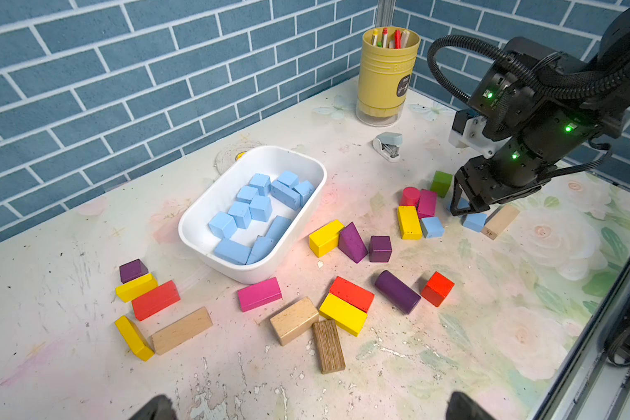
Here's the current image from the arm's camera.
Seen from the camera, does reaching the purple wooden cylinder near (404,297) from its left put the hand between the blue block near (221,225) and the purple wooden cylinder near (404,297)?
yes
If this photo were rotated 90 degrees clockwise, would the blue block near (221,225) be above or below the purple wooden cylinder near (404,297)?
above
